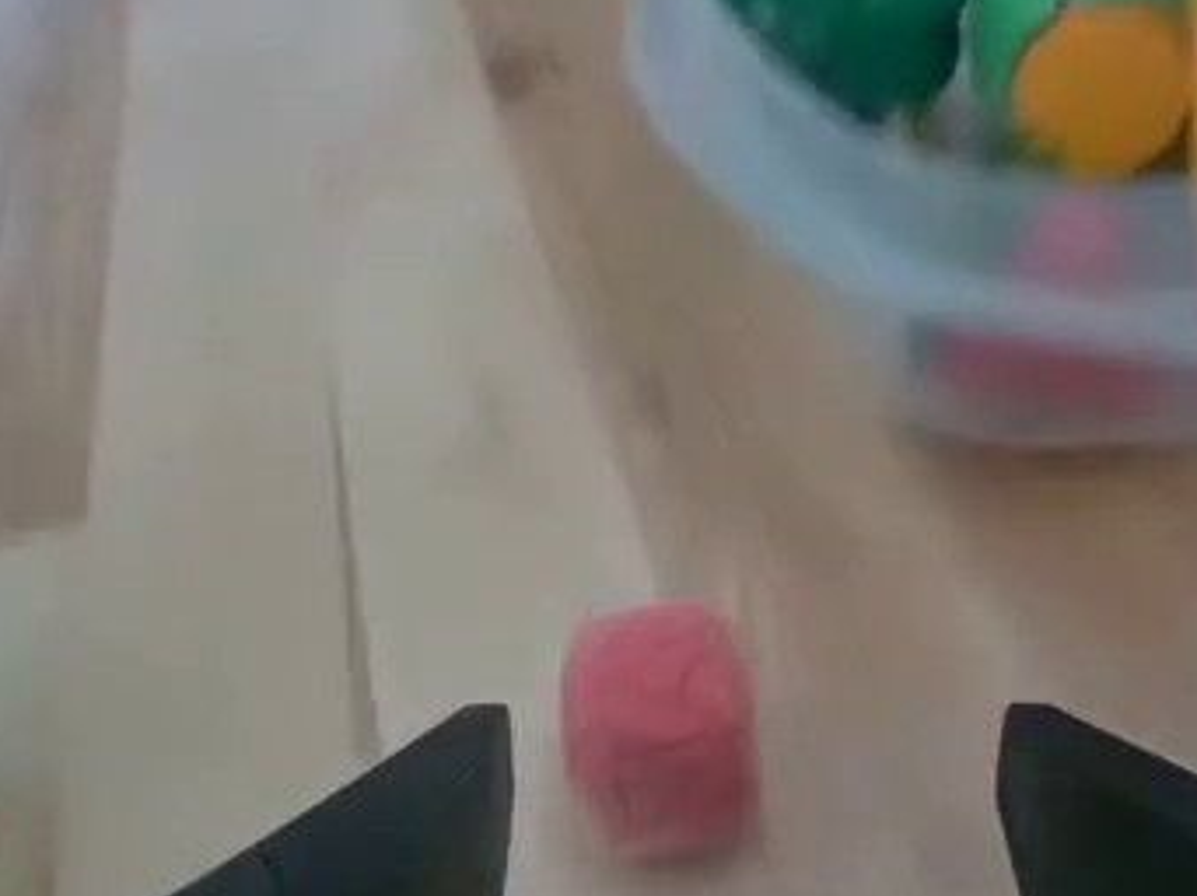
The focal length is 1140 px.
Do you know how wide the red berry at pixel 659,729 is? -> Close to 2.1 cm.
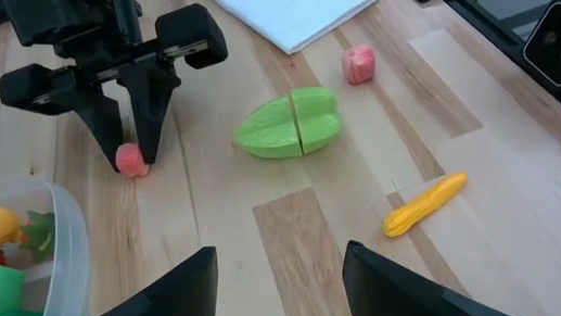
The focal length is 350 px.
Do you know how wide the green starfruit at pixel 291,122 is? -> Close to 4.4 cm.
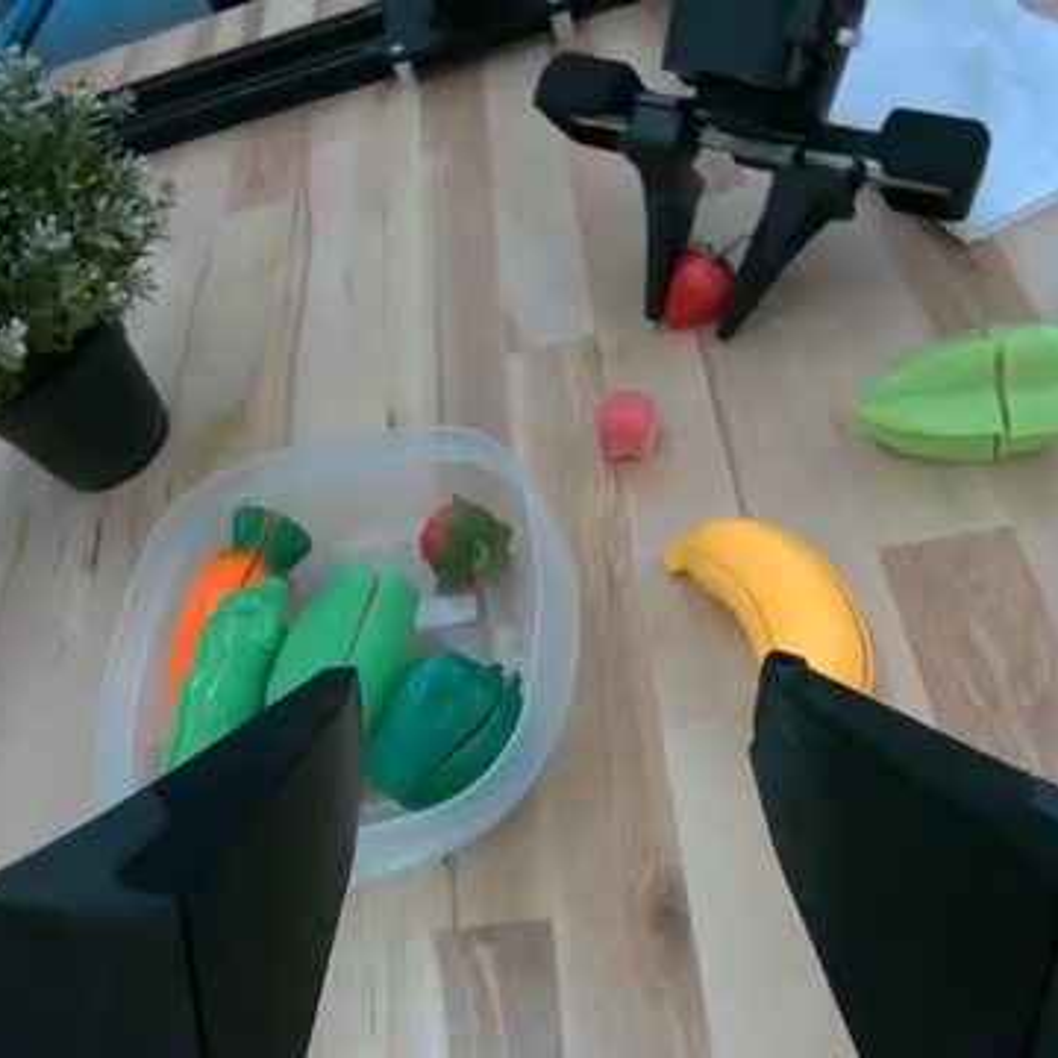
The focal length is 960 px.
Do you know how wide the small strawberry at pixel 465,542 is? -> Close to 3.1 cm.
